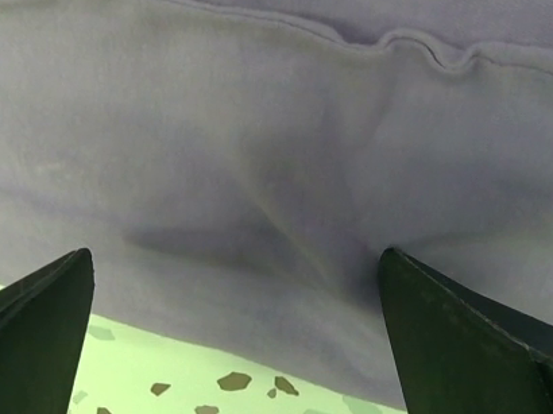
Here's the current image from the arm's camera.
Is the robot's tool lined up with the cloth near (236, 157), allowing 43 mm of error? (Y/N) Y
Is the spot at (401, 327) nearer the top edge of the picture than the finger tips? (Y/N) N.
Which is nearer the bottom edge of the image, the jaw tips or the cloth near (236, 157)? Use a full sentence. The jaw tips are nearer the bottom of the image than the cloth near (236, 157).
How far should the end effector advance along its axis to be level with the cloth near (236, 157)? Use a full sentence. Along the tool axis, the cloth near (236, 157) sits beyond the tool tip by 23 mm.
